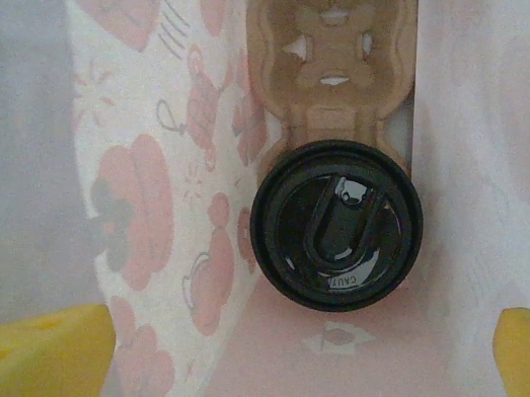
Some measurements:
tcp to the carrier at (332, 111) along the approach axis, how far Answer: 0.192 meters forward.
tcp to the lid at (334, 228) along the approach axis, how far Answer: 0.093 meters forward.
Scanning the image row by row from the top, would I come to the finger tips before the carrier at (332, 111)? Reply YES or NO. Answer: NO.
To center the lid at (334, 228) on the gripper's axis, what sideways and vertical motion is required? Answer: 0.015 meters right, then 0.034 meters down.
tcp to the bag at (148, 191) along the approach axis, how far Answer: 0.058 meters forward.
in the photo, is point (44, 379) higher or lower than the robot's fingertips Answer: Lower.
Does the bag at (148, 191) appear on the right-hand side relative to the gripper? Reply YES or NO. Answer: NO.
